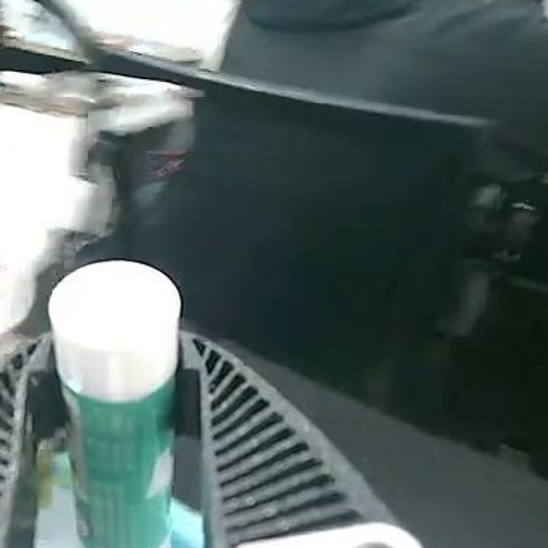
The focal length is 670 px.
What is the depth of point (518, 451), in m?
1.56
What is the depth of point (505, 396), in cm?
152.5
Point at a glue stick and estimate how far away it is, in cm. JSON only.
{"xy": [115, 442], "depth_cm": 12.1}
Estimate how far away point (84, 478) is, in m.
0.13
